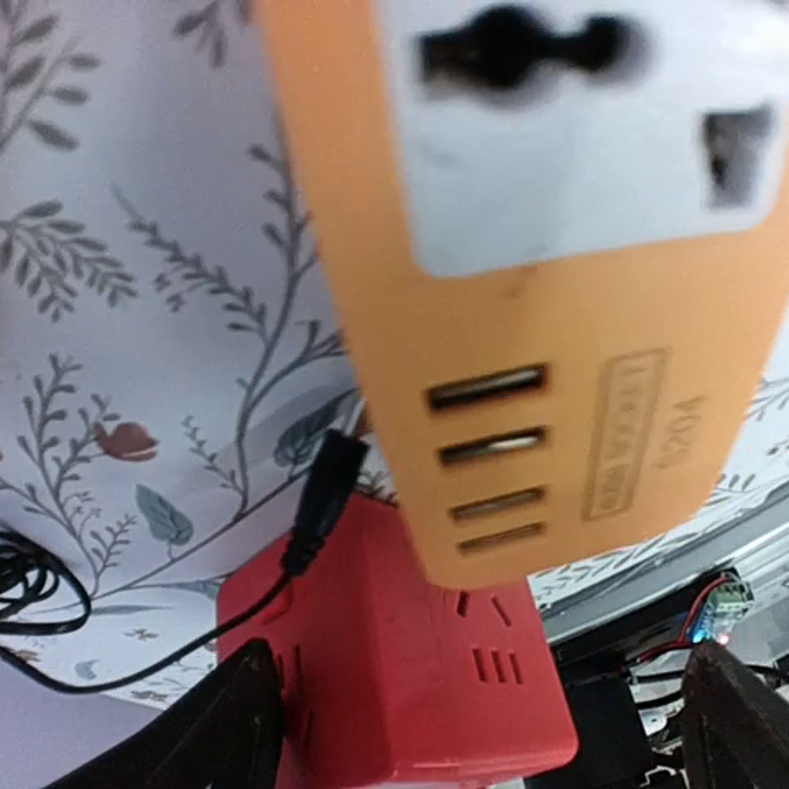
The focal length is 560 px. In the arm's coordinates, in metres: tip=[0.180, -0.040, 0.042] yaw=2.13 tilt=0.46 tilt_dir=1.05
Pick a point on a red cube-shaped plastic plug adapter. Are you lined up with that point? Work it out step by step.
Red cube-shaped plastic plug adapter: at (421, 682)
Spot straight below the gripper: (438, 489)
Gap right in the image ~ -0.010 m
Gap up in the image ~ -0.002 m
Image right, in the arm's axes = (cos(yaw), sin(yaw)) = (cos(2.13), sin(2.13)) = (-0.531, 0.848)
Image up, in the arm's axes = (-sin(yaw), cos(yaw)) = (-0.848, -0.531)
Move = gap right * image right + gap up * image up = -0.010 * (-0.531, 0.848) + (-0.002) * (-0.848, -0.531) = (0.007, -0.007) m
Goal = tip + move = (0.180, -0.040) + (0.007, -0.007) = (0.187, -0.047) m
Distance to move = sqrt(0.007**2 + (-0.007)**2) = 0.010 m
Lined up (within 0.02 m)? 0.010 < 0.02, so yes
